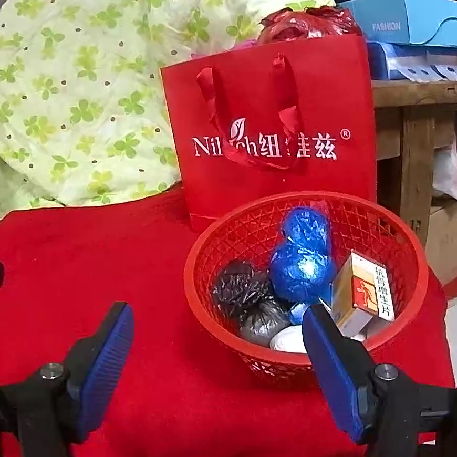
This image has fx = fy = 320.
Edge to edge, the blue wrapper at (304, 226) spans 49 mm.
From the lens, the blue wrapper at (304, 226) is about 318 mm away.
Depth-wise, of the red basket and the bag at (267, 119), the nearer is the red basket.
